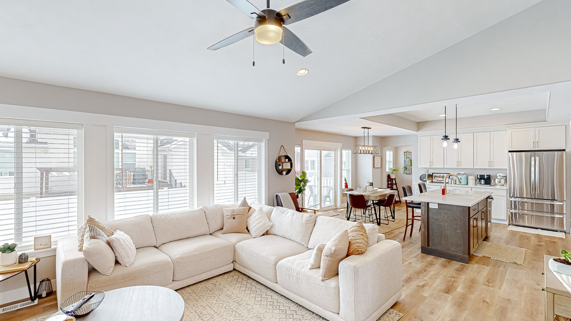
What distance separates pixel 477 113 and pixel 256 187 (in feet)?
17.4

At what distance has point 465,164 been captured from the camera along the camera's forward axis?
7.16 m

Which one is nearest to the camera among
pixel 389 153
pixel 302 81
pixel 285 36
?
pixel 285 36

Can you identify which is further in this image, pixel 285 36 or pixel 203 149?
pixel 203 149

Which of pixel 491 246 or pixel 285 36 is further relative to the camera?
pixel 491 246

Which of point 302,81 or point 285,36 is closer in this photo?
point 285,36

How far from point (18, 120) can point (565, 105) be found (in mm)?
7166

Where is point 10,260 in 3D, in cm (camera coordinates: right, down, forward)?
(-274, 99, 252)

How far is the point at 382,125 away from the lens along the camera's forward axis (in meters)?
6.68

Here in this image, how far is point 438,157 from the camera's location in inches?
298

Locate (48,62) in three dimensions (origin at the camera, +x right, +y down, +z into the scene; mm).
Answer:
(-2413, -998, 2596)

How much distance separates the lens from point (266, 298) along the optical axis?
289 cm

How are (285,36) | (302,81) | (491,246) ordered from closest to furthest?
(285,36) < (302,81) < (491,246)

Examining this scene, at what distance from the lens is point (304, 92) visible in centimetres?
441

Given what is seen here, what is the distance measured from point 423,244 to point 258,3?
4177 millimetres

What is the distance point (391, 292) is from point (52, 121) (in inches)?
164

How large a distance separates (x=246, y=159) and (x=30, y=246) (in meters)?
3.32

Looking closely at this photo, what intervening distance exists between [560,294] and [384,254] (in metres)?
1.15

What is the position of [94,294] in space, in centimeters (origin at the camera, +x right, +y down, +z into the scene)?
(-150, 105, 203)

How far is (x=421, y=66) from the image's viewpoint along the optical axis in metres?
3.89

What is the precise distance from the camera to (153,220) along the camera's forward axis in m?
3.48

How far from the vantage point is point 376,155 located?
9.26 meters

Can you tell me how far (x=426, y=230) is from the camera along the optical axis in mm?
4396
